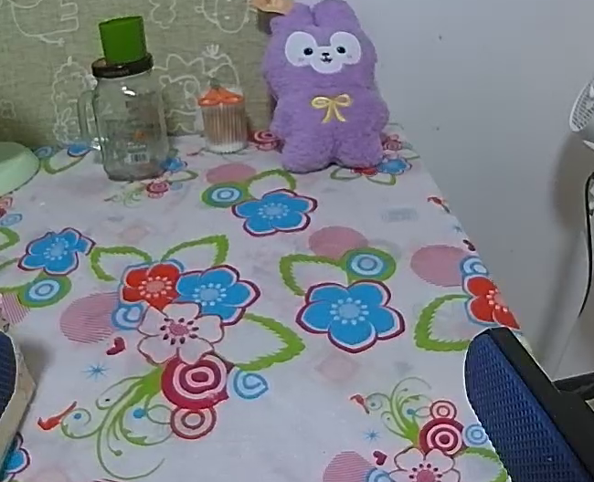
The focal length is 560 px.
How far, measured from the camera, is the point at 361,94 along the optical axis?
0.637 metres

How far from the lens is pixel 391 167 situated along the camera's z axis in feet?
2.132

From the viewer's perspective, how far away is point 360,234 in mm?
530

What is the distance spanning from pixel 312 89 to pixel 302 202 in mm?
138

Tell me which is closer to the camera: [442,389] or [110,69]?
[442,389]

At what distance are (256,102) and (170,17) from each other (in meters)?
0.166

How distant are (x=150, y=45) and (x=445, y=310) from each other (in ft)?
1.709

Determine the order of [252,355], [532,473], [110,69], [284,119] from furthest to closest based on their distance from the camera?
[284,119], [110,69], [252,355], [532,473]

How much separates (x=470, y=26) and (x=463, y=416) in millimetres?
576

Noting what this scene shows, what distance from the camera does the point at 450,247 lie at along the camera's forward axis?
503mm

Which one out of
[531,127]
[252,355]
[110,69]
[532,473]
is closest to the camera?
[532,473]

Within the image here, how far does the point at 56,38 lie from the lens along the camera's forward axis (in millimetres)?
683

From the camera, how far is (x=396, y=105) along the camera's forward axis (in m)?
0.775

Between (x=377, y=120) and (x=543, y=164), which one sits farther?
(x=543, y=164)

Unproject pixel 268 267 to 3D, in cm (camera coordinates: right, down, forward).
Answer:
(-2.5, 2.3, 48.8)

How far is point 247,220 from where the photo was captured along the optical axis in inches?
21.96

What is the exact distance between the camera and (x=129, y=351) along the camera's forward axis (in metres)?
0.399

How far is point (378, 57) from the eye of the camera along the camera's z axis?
2.418 ft

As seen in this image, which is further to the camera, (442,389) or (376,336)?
(376,336)

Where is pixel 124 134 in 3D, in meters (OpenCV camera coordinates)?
(-0.197, -0.120, 0.616)

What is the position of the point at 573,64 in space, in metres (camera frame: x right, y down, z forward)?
(0.431, -0.256, 0.760)

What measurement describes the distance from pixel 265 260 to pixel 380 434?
8.30 inches

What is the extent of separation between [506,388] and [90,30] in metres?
0.732
